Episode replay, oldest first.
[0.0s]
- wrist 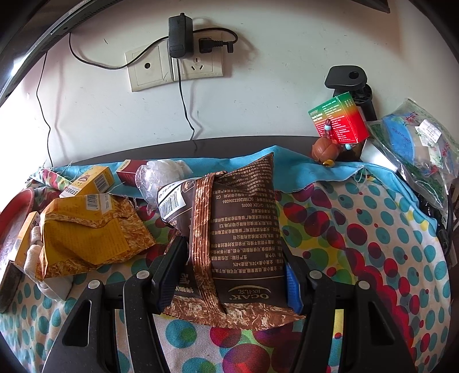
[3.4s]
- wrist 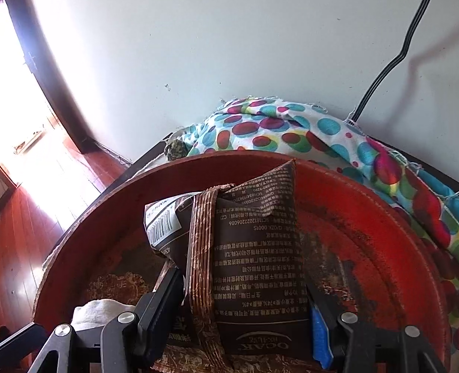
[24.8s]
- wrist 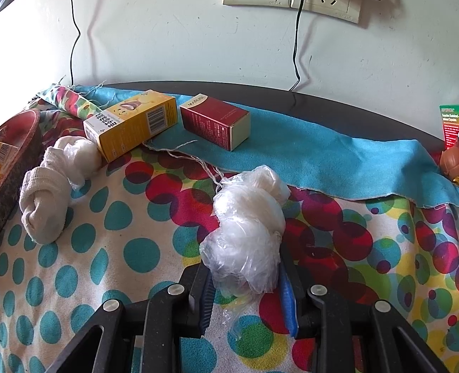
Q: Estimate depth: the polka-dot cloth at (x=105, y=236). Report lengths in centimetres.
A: Depth: 13.3 centimeters.
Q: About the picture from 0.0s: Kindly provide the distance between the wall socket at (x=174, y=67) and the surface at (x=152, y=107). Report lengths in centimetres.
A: The distance is about 8.9 centimeters.
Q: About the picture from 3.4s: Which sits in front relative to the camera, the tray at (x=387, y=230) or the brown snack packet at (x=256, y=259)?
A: The brown snack packet, I think.
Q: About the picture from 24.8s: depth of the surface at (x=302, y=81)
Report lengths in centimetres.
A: Looks like 26.1 centimeters.
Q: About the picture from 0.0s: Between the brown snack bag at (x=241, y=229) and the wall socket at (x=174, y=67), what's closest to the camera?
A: The brown snack bag is closer.
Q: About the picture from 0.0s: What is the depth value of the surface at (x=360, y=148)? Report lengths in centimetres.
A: Depth: 27.3 centimeters.
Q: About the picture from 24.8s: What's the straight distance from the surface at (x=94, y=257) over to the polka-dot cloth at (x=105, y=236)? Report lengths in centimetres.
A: I get 1.7 centimeters.
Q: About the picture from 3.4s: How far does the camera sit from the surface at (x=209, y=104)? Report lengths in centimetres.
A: It's about 44.3 centimeters away.
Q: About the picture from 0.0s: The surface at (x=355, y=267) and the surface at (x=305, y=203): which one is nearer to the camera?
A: The surface at (x=355, y=267), by the look of it.
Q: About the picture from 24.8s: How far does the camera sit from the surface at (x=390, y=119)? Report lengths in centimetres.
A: 24.1 centimeters or so.
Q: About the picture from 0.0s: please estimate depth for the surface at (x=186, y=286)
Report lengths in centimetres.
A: 9.1 centimeters, roughly.
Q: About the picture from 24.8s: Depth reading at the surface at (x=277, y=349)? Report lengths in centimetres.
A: Depth: 8.8 centimeters.
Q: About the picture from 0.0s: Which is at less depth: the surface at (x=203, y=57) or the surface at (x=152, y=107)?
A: Looks like the surface at (x=203, y=57).
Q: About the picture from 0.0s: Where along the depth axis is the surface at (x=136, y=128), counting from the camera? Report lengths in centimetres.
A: Estimated at 30.4 centimeters.
